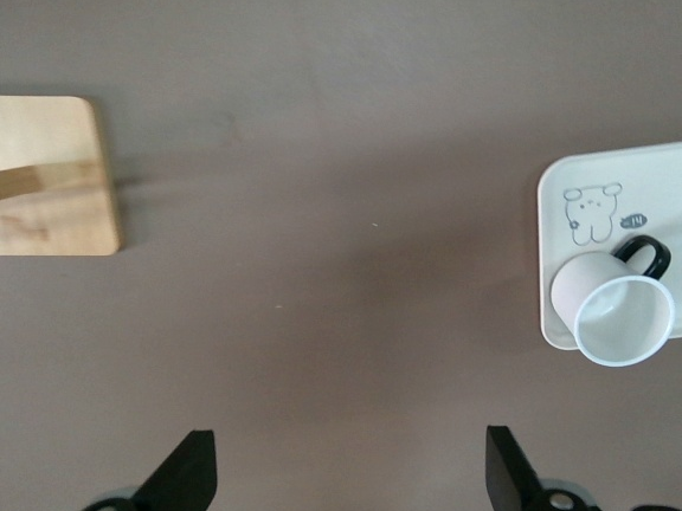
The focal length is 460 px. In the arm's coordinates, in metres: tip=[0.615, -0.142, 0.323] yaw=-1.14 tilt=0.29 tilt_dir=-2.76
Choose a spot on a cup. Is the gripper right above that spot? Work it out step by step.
Cup: pixel (616, 312)
Spot straight below the gripper: (376, 206)
Error right in the picture ≈ 0.264 m
Error up in the picture ≈ -0.122 m
Picture right, in the arm's axes = (cos(yaw), sin(yaw)) = (cos(-1.14), sin(-1.14)) = (0.418, -0.909)
Picture up, in the arm's axes = (-sin(yaw), cos(yaw)) = (0.909, 0.418)
Move = error right * picture right + error up * picture up = 0.264 * (0.418, -0.909) + (-0.122) * (0.909, 0.418) = (-0.001, -0.291) m
Goal = tip + move = (0.615, -0.142) + (-0.001, -0.291) = (0.614, -0.433) m
Distance to move = sqrt((-0.001)^2 + (-0.291)^2) = 0.291 m
Lined up (within 0.02 m)? 0.291 >= 0.02, so no
